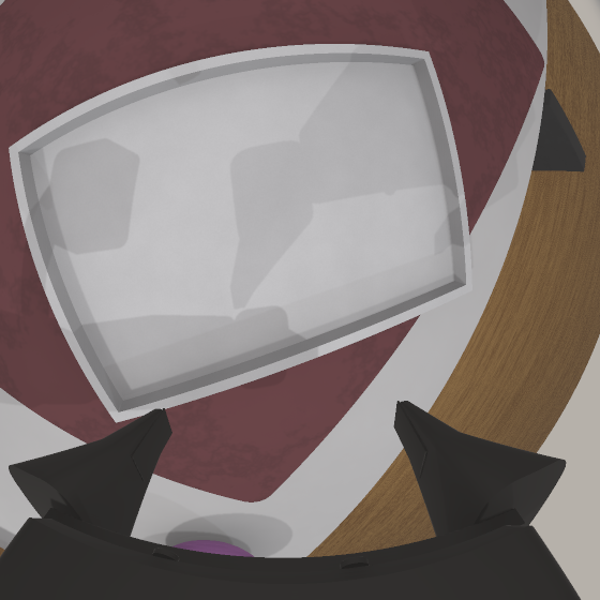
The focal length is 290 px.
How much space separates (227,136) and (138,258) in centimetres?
7.1

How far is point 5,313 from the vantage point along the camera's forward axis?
105 mm

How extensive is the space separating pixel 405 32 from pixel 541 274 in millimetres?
2027

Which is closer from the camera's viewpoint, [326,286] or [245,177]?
[245,177]

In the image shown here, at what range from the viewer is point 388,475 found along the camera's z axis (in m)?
1.51

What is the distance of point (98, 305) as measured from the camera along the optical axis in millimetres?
121

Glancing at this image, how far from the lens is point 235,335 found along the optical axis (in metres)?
0.15

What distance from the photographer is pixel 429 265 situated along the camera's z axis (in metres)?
0.17

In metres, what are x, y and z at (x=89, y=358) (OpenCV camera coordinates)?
(-0.108, 0.030, 0.119)

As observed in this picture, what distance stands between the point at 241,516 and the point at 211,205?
0.24 m

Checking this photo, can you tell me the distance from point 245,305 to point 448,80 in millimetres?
199

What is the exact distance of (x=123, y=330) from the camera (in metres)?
0.13

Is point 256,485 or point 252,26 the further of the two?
point 256,485

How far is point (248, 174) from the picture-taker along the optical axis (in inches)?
4.93

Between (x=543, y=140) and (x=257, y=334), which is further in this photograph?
(x=543, y=140)

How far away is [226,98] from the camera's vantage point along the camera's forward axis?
0.11 metres

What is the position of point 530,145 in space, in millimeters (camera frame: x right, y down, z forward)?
(210, -141, 175)
